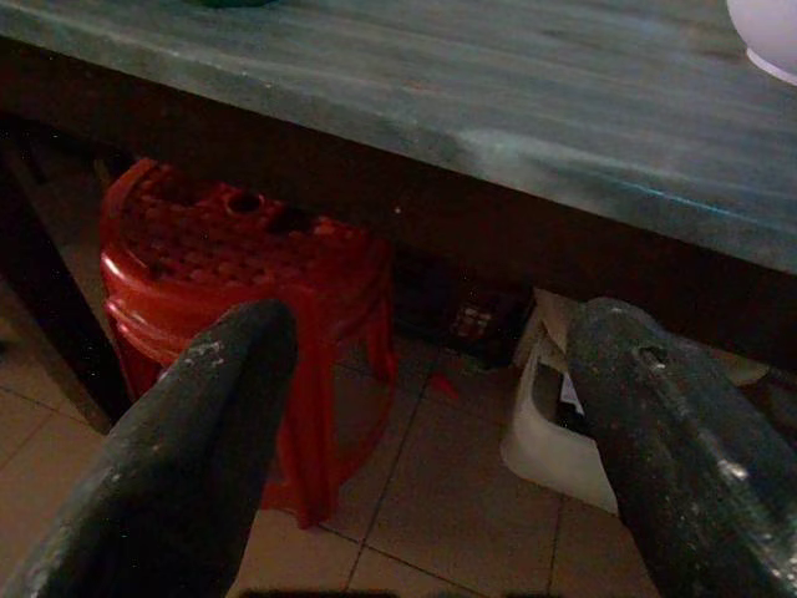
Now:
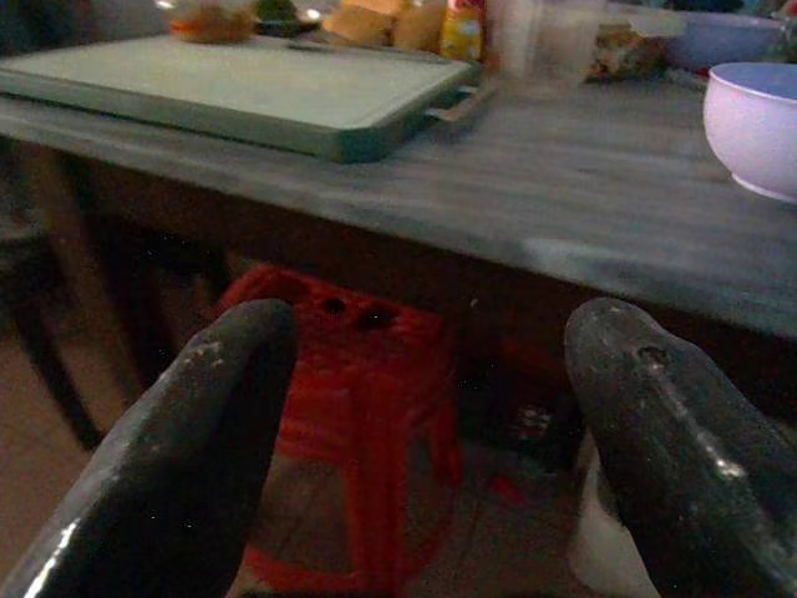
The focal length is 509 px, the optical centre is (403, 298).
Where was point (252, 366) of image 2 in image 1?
on the gripper
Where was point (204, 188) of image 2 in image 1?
[9, 39]
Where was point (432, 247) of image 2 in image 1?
[335, 137]
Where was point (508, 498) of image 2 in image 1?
[445, 397]
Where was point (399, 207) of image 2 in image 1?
[285, 77]
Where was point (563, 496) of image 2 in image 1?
[499, 393]
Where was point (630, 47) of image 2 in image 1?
out of view
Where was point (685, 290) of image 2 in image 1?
[672, 209]
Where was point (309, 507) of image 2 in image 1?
hidden
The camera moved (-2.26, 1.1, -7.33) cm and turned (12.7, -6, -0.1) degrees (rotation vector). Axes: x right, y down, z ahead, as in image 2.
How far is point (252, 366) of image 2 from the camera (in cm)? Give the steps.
Match in image 1: it moves with the camera, so can't triangulate
Estimated depth ≈ 7.4 cm
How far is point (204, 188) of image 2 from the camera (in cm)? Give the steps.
Match in image 1: (9, 39)
Lens distortion: small
Without the rotation = (9, 39) rotated by (-12.7, 6, 0.1) degrees = (114, 180)
Disparity in x = 114 − 204 = -90 px
Pixels from centre = 114 − 403 = -289 px
Depth = (focal length × move right − pixels from centre × move ahead) / disparity = (509 × (-2.26) − (-289) × (-7.33)) / (-90) = (-1150.34 − 2118.37) / (-90) = -3268.71 / (-90) = 36.3 cm
